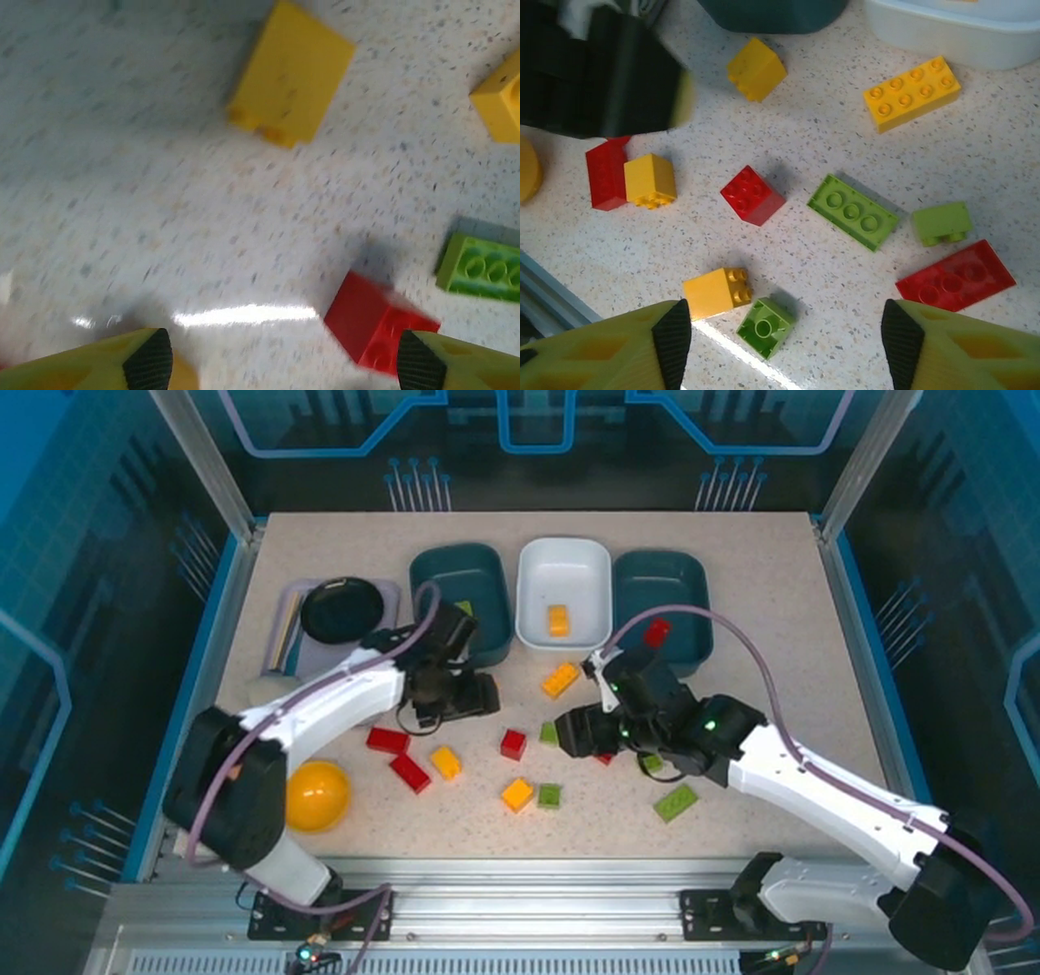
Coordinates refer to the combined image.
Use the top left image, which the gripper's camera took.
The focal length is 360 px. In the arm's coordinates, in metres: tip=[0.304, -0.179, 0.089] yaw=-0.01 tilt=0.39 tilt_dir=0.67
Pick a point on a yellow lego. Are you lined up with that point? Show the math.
Yellow lego: pixel (293, 72)
Spot straight below the gripper: (235, 256)
Offset right in the image ≈ 0.016 m
Offset up in the image ≈ 0.075 m
Image right, in the arm's axes = (cos(yaw), sin(yaw)) = (cos(-0.01), sin(-0.01)) = (1.000, -0.010)
Image up, in the arm's axes = (-sin(yaw), cos(yaw)) = (0.010, 1.000)
Move = offset right × image right + offset up × image up = 0.016 × (1.000, -0.010) + 0.075 × (0.010, 1.000) = (0.017, 0.075) m
Target = tip + move = (0.304, -0.179) + (0.017, 0.075) = (0.321, -0.104) m
Distance to move = √(0.017² + 0.075²) = 0.077 m
Lined up (within 0.02 m)? 0.077 ≥ 0.02, so no
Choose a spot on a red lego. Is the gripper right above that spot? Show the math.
Red lego: pixel (380, 319)
Spot straight below the gripper: (235, 256)
Offset right in the image ≈ 0.054 m
Offset up in the image ≈ -0.021 m
Image right, in the arm's axes = (cos(yaw), sin(yaw)) = (cos(-0.01), sin(-0.01)) = (1.000, -0.010)
Image up, in the arm's axes = (-sin(yaw), cos(yaw)) = (0.010, 1.000)
Move = offset right × image right + offset up × image up = 0.054 × (1.000, -0.010) + (-0.021) × (0.010, 1.000) = (0.054, -0.022) m
Target = tip + move = (0.304, -0.179) + (0.054, -0.022) = (0.358, -0.201) m
Distance to move = √(0.054² + (-0.022)²) = 0.058 m
Lined up (within 0.02 m)? 0.058 ≥ 0.02, so no
